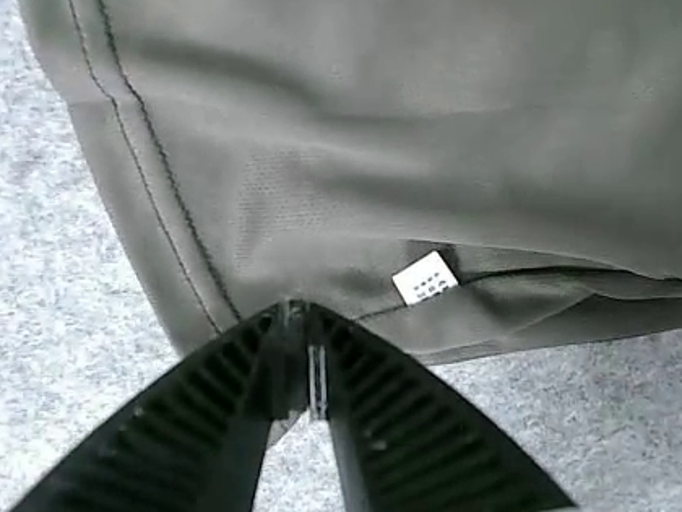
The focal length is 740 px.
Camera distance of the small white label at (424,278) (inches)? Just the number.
8.0

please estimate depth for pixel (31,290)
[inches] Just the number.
8.6

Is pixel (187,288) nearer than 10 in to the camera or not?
yes

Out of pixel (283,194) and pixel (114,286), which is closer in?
pixel (283,194)

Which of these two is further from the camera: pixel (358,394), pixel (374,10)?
pixel (374,10)

